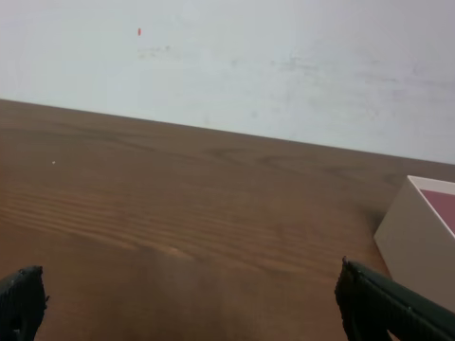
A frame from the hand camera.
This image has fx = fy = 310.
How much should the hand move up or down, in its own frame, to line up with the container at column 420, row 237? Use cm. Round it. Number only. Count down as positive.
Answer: 11
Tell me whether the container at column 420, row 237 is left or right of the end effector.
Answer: right
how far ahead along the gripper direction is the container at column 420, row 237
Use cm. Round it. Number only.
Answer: 16
